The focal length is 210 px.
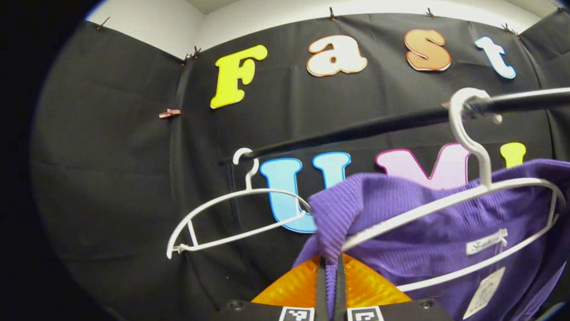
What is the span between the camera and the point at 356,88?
64.7 cm

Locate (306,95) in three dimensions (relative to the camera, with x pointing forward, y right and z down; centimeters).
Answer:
(71.3, 7.2, -27.2)

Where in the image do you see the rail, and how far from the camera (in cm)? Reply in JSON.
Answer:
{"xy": [406, 118], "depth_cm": 15.6}

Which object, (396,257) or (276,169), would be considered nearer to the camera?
(396,257)

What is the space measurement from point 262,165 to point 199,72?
682 millimetres

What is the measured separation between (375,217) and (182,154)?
3.120ft

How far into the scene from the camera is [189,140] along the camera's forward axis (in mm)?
888

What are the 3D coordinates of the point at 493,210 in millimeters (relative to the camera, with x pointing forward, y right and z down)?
(112, 200, 59)

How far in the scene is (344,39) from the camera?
0.671 metres

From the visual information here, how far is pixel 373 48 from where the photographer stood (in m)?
0.627

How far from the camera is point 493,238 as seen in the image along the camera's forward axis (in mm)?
100

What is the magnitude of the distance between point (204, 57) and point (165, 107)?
0.367 metres

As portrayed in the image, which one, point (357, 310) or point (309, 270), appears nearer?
point (357, 310)

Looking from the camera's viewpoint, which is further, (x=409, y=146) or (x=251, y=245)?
(x=251, y=245)

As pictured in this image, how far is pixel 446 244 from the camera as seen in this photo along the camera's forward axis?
0.122 meters

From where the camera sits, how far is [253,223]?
769 mm

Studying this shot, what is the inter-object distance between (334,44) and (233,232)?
98.5 centimetres

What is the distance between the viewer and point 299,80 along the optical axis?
0.726 metres
